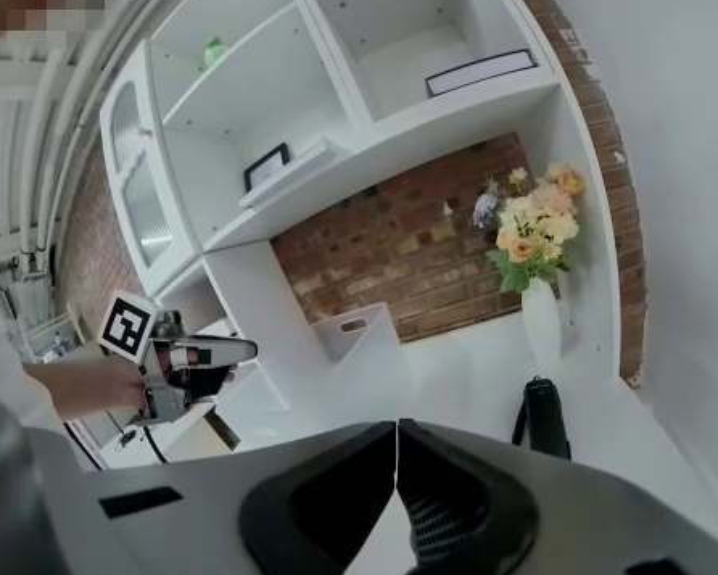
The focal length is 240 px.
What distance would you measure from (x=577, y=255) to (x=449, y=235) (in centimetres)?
31.6

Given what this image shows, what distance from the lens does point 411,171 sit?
1.943 ft

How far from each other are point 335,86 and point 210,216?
395 millimetres

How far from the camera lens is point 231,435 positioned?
1202 millimetres

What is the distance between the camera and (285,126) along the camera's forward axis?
59.7cm

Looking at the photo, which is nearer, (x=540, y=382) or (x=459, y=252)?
(x=540, y=382)

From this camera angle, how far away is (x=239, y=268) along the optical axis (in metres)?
0.57

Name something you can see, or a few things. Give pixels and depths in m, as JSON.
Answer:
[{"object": "case", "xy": [541, 414], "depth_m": 0.277}]

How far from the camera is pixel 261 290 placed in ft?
2.00

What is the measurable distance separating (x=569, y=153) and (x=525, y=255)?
187 millimetres

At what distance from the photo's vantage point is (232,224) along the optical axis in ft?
1.46

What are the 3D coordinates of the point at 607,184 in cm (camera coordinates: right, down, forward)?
(63.6, -29.0, 42.0)

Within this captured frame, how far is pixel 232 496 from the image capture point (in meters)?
0.05

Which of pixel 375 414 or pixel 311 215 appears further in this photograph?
pixel 311 215

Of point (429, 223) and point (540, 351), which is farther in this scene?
point (429, 223)

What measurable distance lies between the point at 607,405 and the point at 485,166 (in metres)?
0.58

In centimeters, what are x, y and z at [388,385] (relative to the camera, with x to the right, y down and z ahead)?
(5.7, 20.0, 46.9)

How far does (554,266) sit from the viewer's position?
0.33 metres
